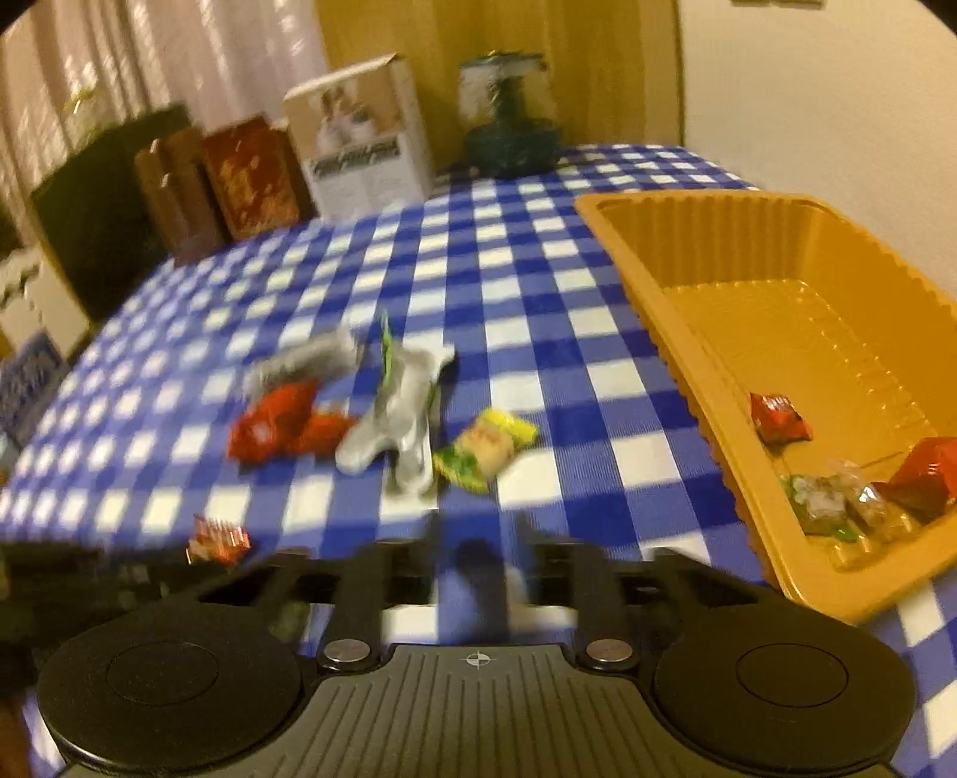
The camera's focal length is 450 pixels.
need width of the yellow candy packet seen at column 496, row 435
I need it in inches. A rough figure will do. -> 1 in
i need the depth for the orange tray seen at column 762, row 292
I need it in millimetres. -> 272 mm
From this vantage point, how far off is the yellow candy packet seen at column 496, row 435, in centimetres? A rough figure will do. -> 21 cm
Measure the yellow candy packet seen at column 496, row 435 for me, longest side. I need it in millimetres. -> 44 mm
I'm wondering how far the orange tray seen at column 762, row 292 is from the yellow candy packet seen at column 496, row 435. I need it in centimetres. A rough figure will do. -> 23 cm
